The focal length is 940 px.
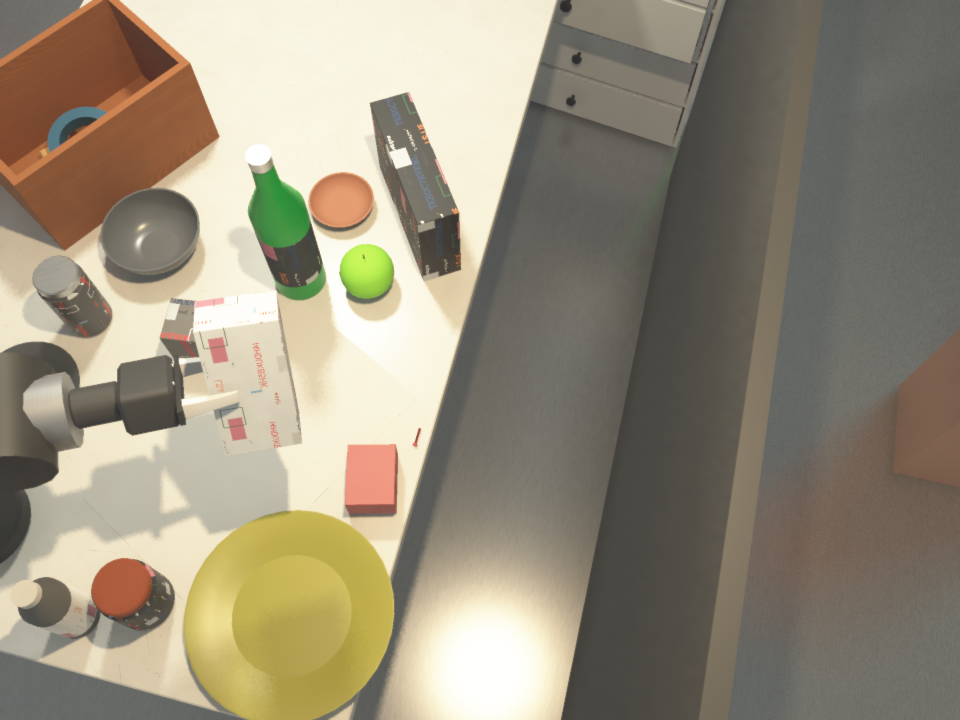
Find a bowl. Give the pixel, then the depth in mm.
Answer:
(151, 231), 1432 mm

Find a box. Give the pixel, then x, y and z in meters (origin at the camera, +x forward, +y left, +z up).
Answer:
(248, 369), at (0.983, 0.242, -0.010)

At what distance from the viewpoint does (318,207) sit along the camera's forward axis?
4.742ft

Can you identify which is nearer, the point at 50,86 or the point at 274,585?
the point at 274,585

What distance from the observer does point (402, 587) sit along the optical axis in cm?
214.2

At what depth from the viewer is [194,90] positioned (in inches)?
55.10

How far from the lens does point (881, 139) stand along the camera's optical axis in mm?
2664

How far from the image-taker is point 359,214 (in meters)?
1.444

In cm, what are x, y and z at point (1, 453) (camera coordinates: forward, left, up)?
(90.6, 46.2, -9.0)

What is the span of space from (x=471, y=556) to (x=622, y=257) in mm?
894

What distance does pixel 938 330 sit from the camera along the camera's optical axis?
241.5 cm

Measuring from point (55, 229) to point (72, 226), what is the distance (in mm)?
28

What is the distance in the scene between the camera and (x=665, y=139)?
2.622m

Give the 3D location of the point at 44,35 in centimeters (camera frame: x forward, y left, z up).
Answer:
(137.7, 63.9, 47.6)

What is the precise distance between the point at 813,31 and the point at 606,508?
4.434 feet

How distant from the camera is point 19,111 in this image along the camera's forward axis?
1.428 metres

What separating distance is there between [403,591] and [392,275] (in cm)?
101.7

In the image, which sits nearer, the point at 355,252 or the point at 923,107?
the point at 355,252

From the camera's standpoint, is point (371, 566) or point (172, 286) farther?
point (172, 286)
